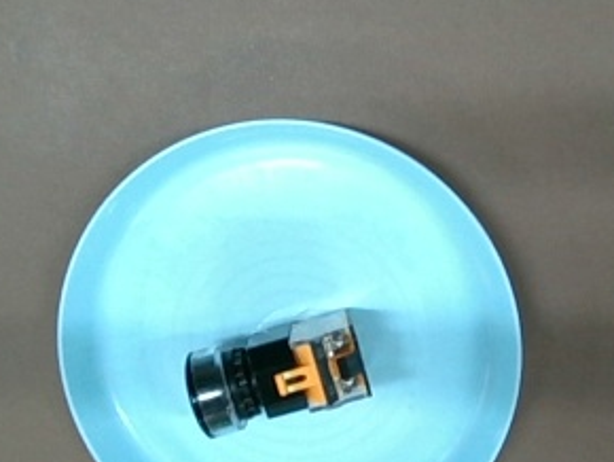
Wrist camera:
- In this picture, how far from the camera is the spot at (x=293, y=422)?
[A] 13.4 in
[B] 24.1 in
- [A]
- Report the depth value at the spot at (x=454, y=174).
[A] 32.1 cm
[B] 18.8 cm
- [A]
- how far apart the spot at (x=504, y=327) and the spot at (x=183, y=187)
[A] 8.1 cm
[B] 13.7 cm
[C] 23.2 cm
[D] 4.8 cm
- [B]
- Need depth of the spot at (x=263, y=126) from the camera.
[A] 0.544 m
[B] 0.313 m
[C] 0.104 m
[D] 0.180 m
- [B]
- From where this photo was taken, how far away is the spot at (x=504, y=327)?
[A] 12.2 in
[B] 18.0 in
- [A]
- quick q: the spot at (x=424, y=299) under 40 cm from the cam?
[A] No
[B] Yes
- [B]
